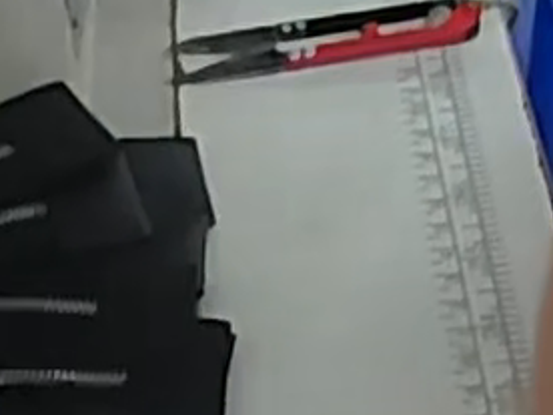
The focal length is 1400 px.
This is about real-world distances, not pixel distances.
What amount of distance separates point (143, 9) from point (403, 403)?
0.632 ft

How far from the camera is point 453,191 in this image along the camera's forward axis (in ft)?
1.431

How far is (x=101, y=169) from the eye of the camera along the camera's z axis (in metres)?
0.400

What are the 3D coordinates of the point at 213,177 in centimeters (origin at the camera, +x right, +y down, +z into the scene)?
(-2.0, -0.9, 44.4)

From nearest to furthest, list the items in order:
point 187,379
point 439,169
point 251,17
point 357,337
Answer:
point 187,379
point 357,337
point 439,169
point 251,17

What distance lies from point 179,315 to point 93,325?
23 mm

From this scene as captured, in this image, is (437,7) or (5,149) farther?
(437,7)

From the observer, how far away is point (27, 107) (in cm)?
41.0

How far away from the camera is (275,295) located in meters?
0.411

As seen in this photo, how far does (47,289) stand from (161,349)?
0.037m

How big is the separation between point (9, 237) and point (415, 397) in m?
0.120

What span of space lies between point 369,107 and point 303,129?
23 millimetres

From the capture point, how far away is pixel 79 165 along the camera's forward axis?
0.400 meters

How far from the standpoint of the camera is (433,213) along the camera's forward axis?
43.0 centimetres

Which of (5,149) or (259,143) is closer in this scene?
(5,149)

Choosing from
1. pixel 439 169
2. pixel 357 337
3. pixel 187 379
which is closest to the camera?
pixel 187 379

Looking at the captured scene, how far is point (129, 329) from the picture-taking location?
0.371m

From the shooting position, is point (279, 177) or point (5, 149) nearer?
point (5, 149)

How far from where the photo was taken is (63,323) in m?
0.371

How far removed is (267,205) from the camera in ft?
1.424

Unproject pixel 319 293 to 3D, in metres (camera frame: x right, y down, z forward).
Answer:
(0.013, 0.025, 0.411)

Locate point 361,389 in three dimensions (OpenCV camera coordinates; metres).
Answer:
(0.023, 0.050, 0.389)

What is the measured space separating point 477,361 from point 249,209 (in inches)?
3.44
